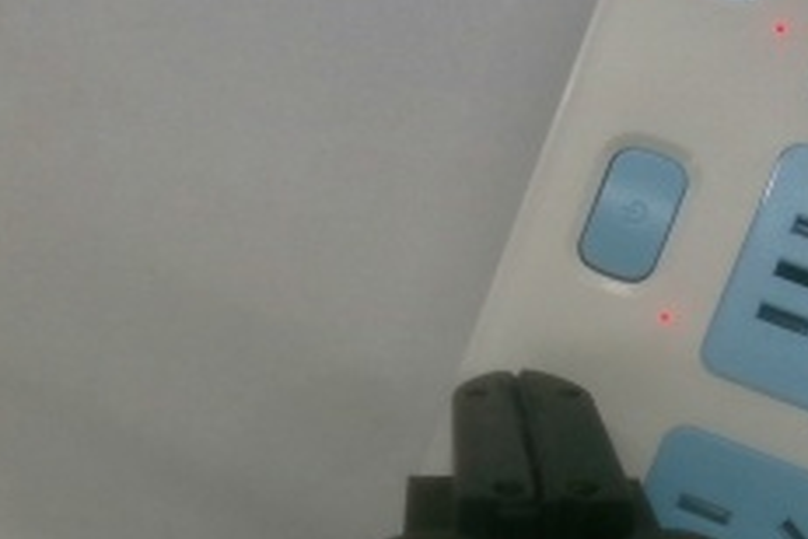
Prompt: Where, right or left, would the blue switch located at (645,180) be in a left-right mirrored copy of the picture? Format: JSON
Response: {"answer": "left"}

Prompt: To retreat from the blue switch, should a gripper at the image's centre head left or right in the picture? Format: JSON
Response: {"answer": "left"}

